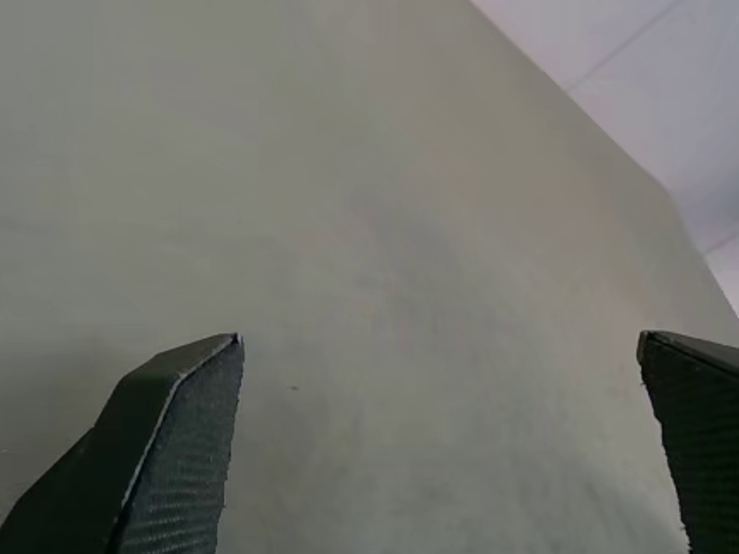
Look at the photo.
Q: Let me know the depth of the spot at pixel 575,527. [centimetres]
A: 22.3
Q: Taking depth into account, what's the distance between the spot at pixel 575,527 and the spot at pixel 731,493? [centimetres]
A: 16.1
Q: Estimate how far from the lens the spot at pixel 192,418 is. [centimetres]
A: 7.9
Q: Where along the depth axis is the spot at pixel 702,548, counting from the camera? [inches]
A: 3.3
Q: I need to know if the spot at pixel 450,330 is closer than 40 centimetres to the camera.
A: Yep
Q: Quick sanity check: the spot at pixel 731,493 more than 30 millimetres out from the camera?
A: Yep
